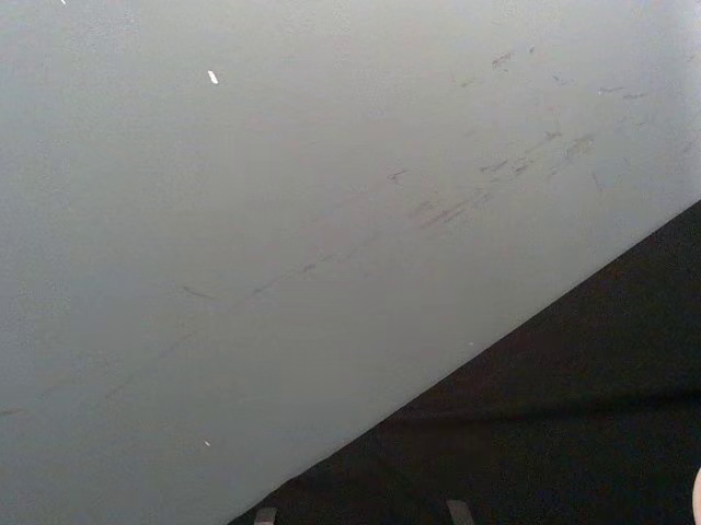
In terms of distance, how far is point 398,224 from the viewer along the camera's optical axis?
42.5 centimetres

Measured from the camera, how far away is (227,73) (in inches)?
13.77

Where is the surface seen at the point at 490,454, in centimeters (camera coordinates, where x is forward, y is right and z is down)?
(35.8, 11.5, 16.6)

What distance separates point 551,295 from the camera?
1.673 feet

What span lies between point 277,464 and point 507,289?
0.306 meters

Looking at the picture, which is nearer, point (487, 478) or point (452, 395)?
point (487, 478)

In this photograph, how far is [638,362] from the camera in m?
0.374

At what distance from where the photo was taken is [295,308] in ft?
1.326

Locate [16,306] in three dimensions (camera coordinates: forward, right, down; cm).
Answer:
(33.2, -26.1, 4.0)

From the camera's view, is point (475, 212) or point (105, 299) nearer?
point (105, 299)

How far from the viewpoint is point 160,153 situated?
0.345 metres

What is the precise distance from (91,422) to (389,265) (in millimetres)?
298

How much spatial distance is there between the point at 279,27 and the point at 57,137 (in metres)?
0.194

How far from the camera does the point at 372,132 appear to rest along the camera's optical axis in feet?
1.317

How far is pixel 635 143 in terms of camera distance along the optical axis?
0.510m

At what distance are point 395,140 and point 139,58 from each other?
0.737 ft

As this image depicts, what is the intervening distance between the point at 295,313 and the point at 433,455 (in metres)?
0.179

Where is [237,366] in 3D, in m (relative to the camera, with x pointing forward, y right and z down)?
(0.395, -0.106, 0.102)

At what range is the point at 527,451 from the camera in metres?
0.345

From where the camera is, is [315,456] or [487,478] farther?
[315,456]

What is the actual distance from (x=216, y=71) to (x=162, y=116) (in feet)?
0.185
